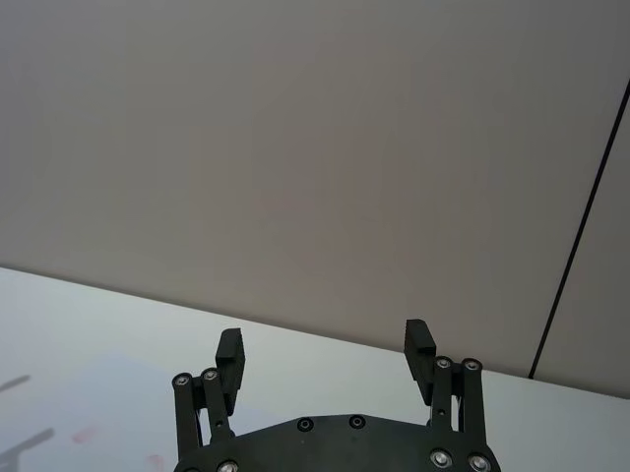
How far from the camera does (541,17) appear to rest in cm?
31.2

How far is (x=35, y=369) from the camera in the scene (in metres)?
0.400

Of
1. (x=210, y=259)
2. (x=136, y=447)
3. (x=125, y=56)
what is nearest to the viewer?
(x=136, y=447)

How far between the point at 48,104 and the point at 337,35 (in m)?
0.363

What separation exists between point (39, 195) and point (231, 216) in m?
0.288

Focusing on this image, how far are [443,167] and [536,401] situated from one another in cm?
27.6

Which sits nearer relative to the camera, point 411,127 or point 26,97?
point 411,127

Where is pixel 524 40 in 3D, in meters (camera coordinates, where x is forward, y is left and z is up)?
(0.321, -0.174, 0.164)

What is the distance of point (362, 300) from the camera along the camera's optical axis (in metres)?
0.474

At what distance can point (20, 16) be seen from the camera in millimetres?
426

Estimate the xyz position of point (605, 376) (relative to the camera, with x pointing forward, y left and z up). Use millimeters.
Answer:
(435, -329, -160)

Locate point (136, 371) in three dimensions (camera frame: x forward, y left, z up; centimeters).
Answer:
(41.3, 19.4, -14.6)

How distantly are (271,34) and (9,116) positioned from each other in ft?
1.209

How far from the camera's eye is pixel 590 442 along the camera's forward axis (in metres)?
0.383

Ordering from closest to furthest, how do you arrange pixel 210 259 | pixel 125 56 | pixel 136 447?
1. pixel 136 447
2. pixel 125 56
3. pixel 210 259

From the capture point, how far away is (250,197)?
0.458m

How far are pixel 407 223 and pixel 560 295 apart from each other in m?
0.182

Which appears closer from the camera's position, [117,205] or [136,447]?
[136,447]

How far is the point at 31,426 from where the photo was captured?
0.350 m

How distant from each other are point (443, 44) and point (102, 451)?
1.534ft

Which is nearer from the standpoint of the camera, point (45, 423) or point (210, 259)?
point (45, 423)

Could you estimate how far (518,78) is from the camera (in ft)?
1.098

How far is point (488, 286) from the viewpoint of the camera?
43.2cm
